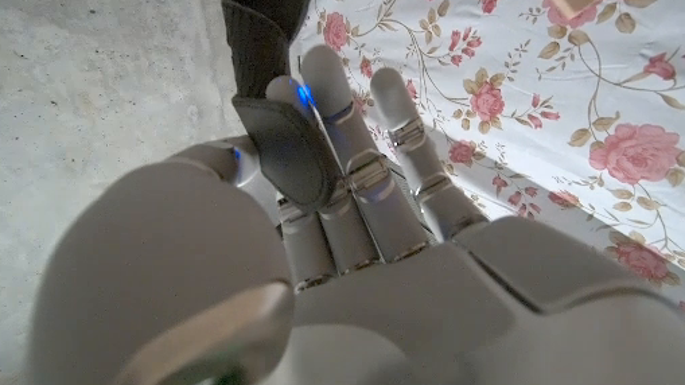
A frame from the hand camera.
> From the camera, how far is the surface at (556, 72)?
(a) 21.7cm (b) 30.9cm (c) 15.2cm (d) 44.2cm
d
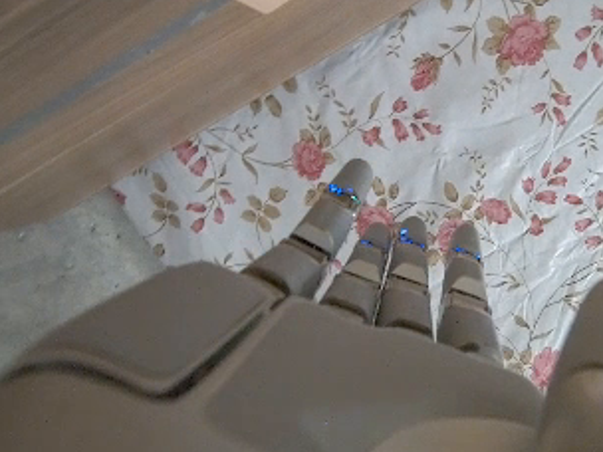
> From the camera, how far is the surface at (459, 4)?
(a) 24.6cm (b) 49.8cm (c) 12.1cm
b
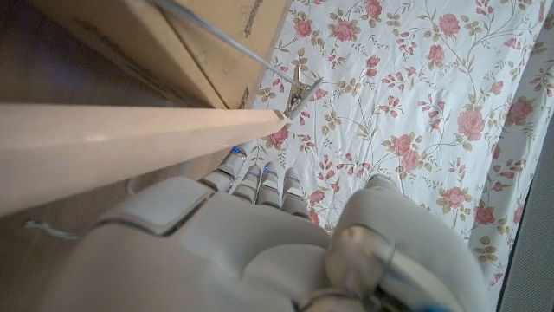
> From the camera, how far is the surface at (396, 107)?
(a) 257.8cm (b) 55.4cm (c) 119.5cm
b
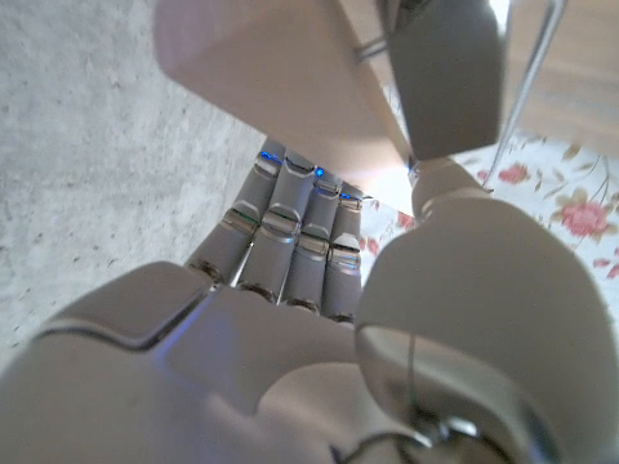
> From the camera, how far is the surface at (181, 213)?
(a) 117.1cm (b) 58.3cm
b
